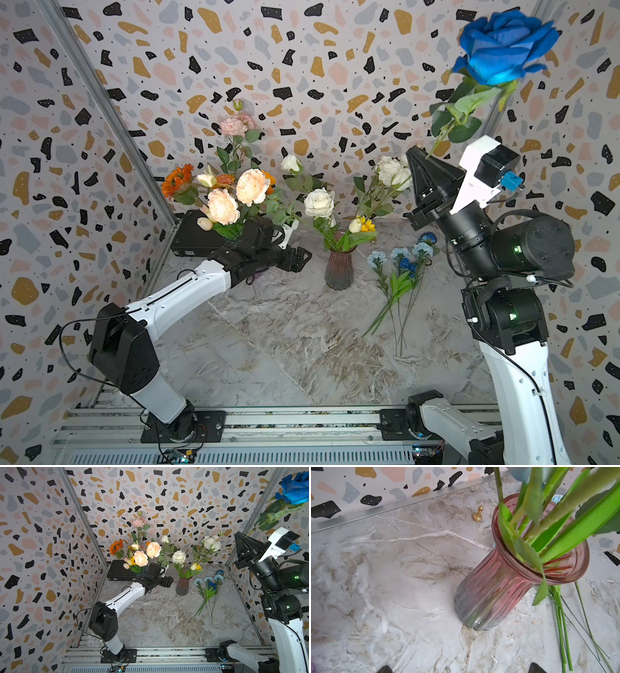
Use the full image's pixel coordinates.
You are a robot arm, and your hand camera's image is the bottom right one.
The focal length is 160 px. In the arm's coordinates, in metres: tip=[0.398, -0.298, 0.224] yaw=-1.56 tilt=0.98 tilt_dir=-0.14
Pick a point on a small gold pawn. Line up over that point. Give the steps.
Small gold pawn: pixel (478, 513)
Where the gripper would land: (434, 672)
Error right in the image ≈ 0.089 m
Error up in the image ≈ 0.353 m
Image right, in the arm's axes = (cos(yaw), sin(yaw)) = (cos(-1.56), sin(-1.56)) = (0.011, -1.000)
Image up, in the arm's axes = (-sin(yaw), cos(yaw)) = (1.000, 0.011)
Move = error right * image right + error up * image up = 0.089 * (0.011, -1.000) + 0.353 * (1.000, 0.011) = (0.354, -0.085) m
New position = tip + move = (0.398, -0.298) + (0.354, -0.085) = (0.752, -0.383) m
Length of the move = sqrt(0.354^2 + (-0.085)^2) = 0.364 m
Already lined up (within 0.02 m)? 0.364 >= 0.02, so no
